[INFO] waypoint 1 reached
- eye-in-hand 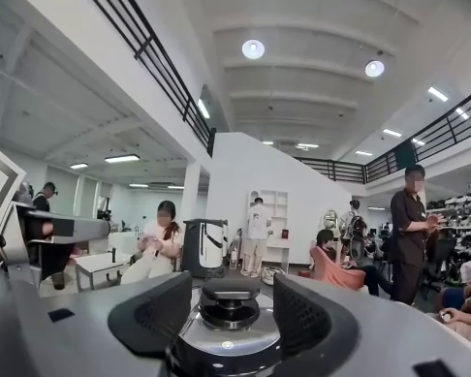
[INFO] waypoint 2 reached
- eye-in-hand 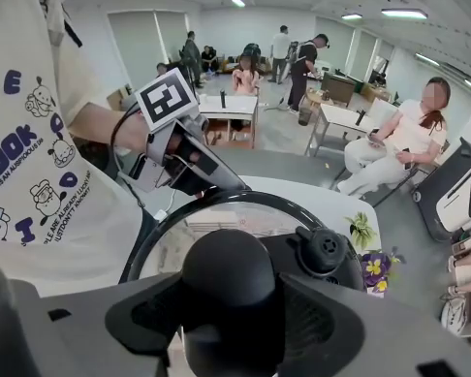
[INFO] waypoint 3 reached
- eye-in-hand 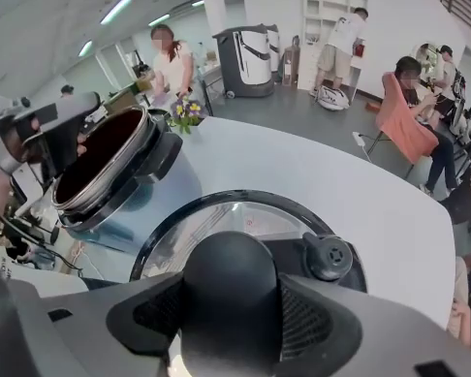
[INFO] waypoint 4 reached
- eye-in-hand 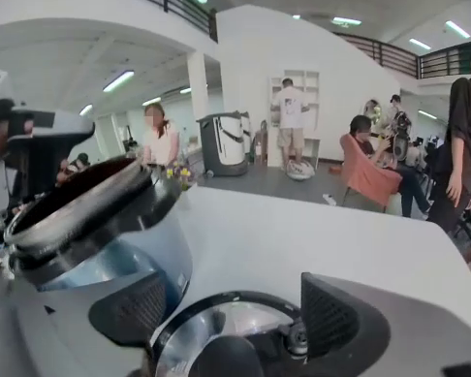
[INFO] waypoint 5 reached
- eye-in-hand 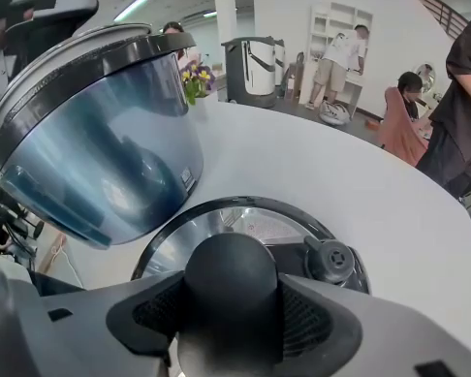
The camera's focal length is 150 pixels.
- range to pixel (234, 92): 2.15 m
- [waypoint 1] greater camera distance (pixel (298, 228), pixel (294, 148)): pixel (294, 148)
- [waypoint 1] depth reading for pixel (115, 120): 2.07 m
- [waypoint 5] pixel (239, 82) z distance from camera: 1.99 m
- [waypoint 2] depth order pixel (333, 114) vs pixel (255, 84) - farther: pixel (255, 84)
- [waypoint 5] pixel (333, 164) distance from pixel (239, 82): 2.34 m
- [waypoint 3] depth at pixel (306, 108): 1.90 m
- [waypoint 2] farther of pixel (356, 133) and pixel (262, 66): pixel (262, 66)
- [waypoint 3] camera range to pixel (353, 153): 1.35 m
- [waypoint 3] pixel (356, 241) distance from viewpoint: 0.23 m
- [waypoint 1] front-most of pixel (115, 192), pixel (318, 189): pixel (318, 189)
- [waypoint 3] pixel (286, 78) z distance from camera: 2.29 m
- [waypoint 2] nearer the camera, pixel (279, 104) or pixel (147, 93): pixel (147, 93)
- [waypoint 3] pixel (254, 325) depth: 0.07 m
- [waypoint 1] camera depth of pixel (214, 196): 3.98 m
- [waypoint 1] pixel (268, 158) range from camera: 3.96 m
